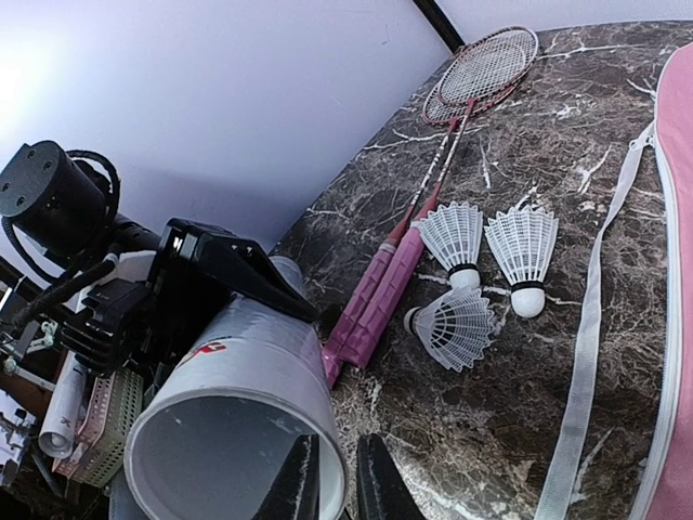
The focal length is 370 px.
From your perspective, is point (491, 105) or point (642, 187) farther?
point (491, 105)

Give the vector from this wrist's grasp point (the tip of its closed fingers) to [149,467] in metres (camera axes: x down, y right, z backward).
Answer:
(0.013, -0.059, 0.000)

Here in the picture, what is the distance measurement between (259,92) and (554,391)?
656 mm

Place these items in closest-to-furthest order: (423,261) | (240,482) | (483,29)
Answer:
(240,482) → (423,261) → (483,29)

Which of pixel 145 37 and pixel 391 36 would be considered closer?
pixel 145 37

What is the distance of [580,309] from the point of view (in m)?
0.23

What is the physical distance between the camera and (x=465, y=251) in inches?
12.22

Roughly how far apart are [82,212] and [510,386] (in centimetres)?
31.1

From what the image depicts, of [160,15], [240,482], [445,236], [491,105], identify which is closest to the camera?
[240,482]

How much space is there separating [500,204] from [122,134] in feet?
2.00

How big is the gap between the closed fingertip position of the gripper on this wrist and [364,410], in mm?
239

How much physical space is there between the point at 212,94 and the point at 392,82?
37.9 centimetres

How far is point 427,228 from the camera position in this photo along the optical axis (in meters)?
0.33

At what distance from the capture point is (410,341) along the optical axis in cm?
33.1

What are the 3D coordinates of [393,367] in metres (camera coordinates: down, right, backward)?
(0.097, 0.052, -0.325)

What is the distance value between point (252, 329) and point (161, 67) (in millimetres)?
618

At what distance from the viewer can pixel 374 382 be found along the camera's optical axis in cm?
33.0

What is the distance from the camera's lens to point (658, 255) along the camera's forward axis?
201mm

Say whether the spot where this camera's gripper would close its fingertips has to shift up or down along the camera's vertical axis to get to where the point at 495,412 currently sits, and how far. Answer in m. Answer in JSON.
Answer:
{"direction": "down", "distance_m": 0.056}

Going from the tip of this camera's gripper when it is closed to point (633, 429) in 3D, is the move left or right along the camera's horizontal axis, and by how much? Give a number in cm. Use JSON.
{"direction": "right", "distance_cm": 17.6}

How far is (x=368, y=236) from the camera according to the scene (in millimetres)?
491

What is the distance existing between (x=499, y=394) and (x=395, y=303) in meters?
0.15

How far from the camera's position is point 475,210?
323 mm

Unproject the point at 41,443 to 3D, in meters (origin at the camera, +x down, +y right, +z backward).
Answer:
(0.316, -0.511, -0.447)

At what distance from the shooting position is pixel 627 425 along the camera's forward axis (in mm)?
160

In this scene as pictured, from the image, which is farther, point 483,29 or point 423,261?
point 483,29

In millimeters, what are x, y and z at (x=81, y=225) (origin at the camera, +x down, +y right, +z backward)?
(-22, -161, -196)
